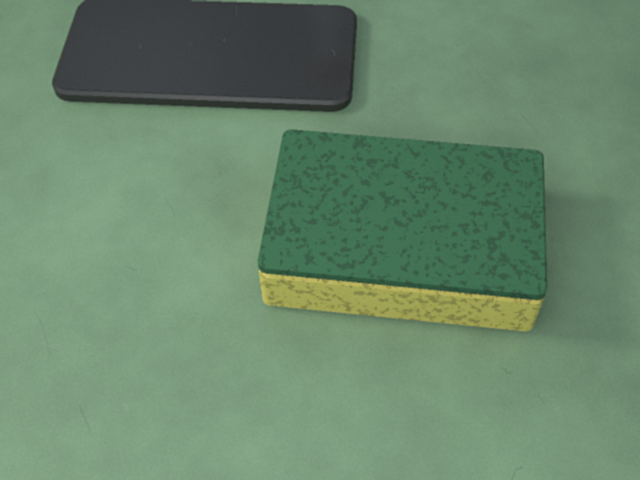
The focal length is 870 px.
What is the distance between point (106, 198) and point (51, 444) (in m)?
0.121

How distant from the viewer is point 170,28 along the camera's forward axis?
460 mm

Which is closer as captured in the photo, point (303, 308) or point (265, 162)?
point (303, 308)

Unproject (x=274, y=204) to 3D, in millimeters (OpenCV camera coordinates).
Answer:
(-19, -15, 362)

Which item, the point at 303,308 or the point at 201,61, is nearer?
the point at 303,308

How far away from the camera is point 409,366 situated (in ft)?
1.160

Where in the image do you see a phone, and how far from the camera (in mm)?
[209,55], 448 mm

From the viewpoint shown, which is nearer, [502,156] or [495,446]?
[495,446]

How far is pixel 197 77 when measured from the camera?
0.439 metres

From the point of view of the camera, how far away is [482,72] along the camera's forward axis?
449 mm

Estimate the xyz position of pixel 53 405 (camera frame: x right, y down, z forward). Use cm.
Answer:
(-10.6, 6.6, 34.6)

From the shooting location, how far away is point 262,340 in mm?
362

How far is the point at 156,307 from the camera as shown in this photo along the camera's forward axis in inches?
14.63

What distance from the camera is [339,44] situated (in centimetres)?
45.1

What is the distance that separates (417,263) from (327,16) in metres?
0.179

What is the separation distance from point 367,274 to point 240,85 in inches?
5.64

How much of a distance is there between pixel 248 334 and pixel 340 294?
0.141 ft

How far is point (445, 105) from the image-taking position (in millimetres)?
436
